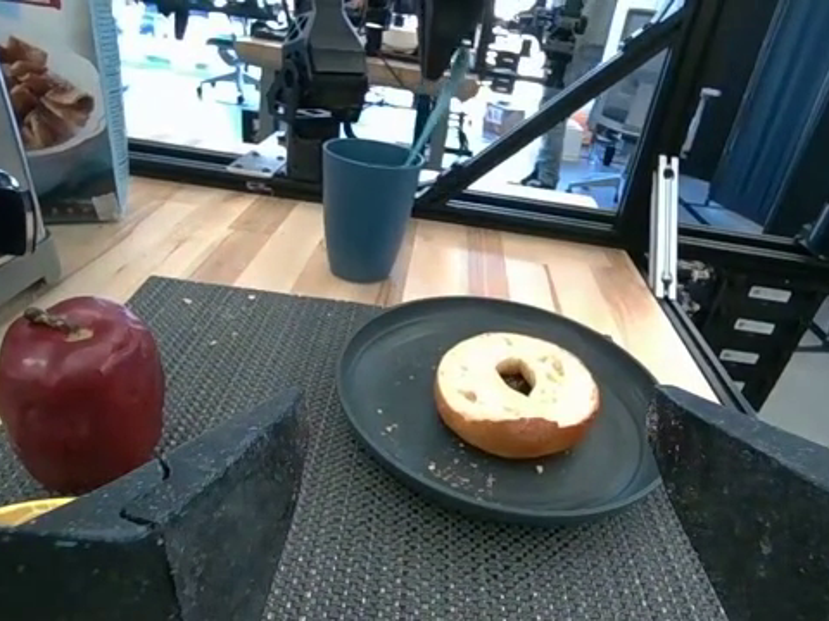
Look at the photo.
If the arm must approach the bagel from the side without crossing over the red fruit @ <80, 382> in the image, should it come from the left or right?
Right.
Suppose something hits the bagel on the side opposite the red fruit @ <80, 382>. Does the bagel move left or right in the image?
Left.
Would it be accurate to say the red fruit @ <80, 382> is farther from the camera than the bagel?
No.
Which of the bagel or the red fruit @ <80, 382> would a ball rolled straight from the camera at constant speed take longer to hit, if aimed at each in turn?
The bagel.
